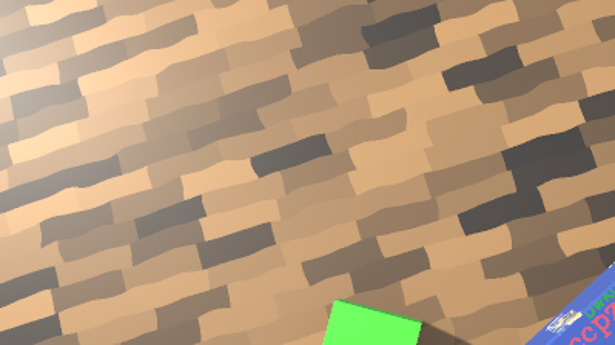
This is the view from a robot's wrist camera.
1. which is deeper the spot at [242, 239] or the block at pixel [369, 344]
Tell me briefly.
The spot at [242, 239], I'd say.
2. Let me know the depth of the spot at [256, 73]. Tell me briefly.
About 9.0 in.
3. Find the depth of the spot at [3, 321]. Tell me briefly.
Estimated at 9.1 in.
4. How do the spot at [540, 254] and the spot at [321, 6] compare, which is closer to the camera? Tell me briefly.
Looks like the spot at [540, 254].
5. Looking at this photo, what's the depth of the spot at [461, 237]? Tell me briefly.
About 7.9 in.
